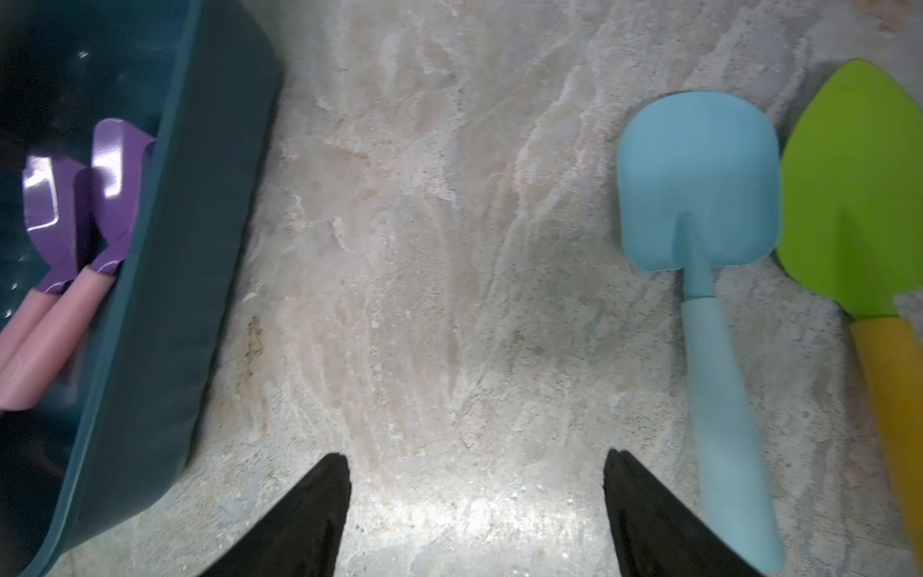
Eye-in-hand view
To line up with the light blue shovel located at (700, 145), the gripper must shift right.
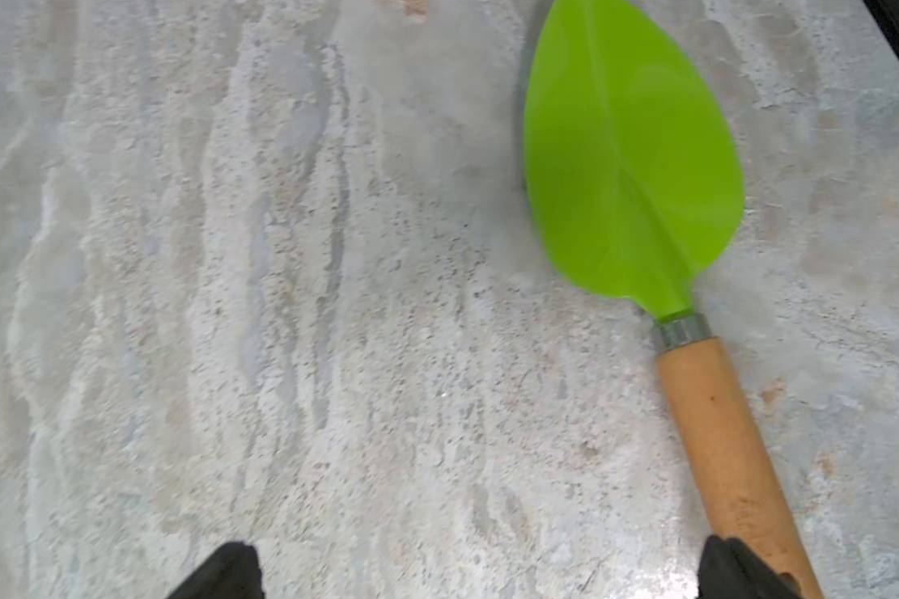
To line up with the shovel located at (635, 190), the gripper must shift right.
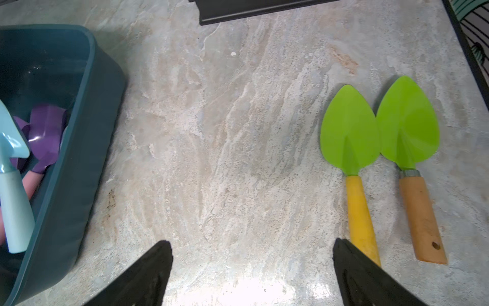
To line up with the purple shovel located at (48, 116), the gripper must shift left.
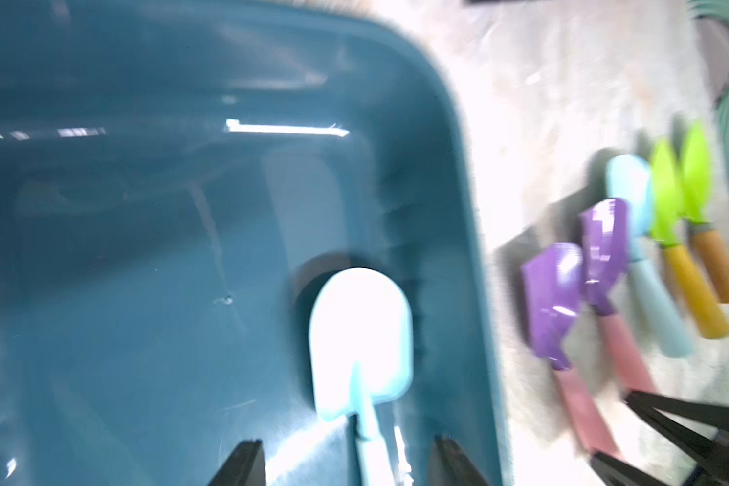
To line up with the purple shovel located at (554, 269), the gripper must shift right.
